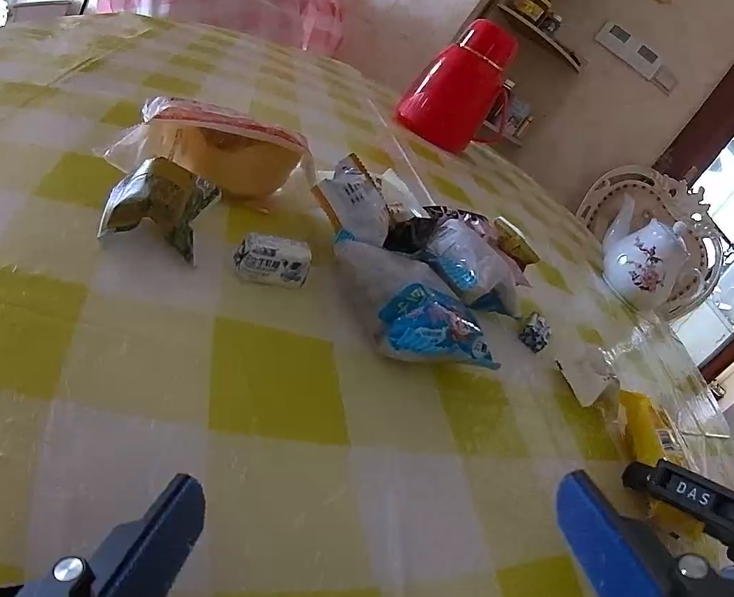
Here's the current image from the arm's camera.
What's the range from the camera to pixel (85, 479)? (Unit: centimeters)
9.9 cm.
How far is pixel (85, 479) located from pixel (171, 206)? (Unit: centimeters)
12.2 cm.
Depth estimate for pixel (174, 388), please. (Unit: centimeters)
13.9 cm.
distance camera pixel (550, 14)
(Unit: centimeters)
105.0 cm.
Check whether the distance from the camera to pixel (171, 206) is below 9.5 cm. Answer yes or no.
No.
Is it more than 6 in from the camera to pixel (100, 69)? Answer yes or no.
Yes.
